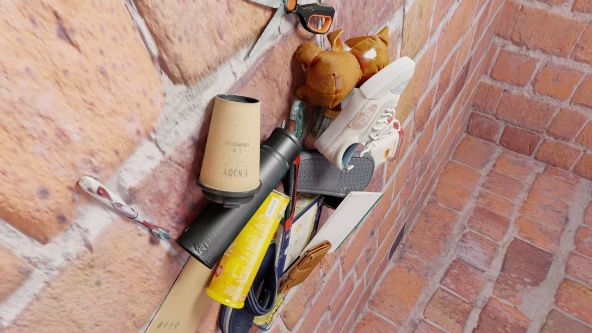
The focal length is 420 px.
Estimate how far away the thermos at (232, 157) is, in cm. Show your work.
Edge pixels: (229, 94), (228, 207)
Actual size across the view ≈ 15.6 cm
Size in pixels = √((229 - 228)² + (207 - 94)²) = 113 px
Depth = focal length × actual size / size in pixels = 420 × 15.6 / 113 = 58.0 cm
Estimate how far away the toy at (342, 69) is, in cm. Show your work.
Edge pixels: (295, 57), (389, 57)
Actual size across the view ≈ 16.8 cm
Size in pixels = 389 - 295 = 94 px
Depth = focal length × actual size / size in pixels = 420 × 16.8 / 94 = 75.1 cm
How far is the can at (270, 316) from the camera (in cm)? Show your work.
Edge pixels: (285, 296), (256, 326)
Actual size across the view ≈ 10.1 cm
Size in pixels = √((285 - 256)² + (326 - 296)²) = 42 px
Depth = focal length × actual size / size in pixels = 420 × 10.1 / 42 = 101.0 cm
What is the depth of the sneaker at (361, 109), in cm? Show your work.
Edge pixels: (415, 64), (328, 160)
Actual size across the view ≈ 23.1 cm
Size in pixels = √((415 - 328)² + (160 - 64)²) = 130 px
Depth = focal length × actual size / size in pixels = 420 × 23.1 / 130 = 74.6 cm
